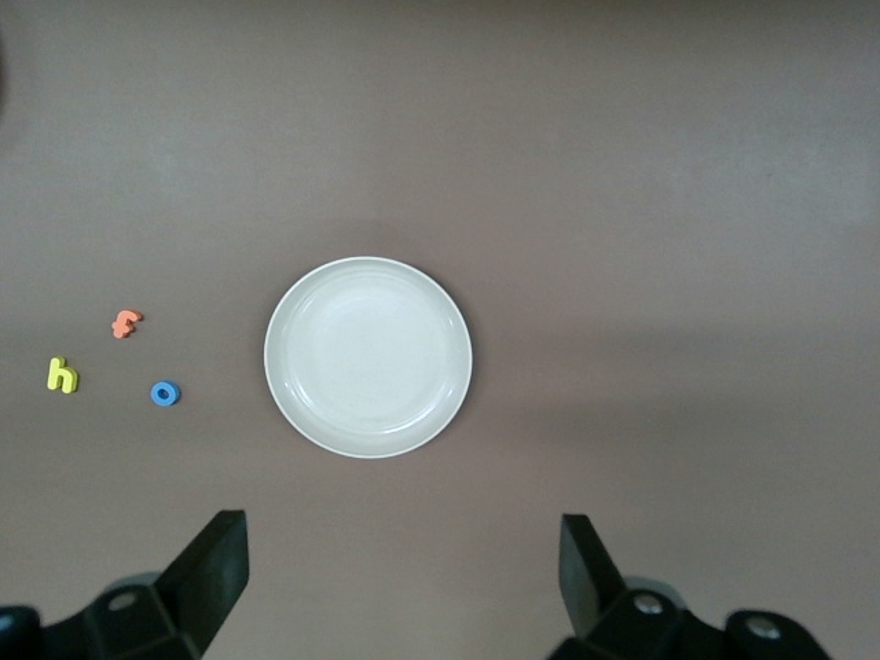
1. In which lateral direction, left or right, does the beige plate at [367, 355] sit relative to the gripper?
Left.
2. How far away from the viewer does the beige plate sit?
About 52.6 cm.
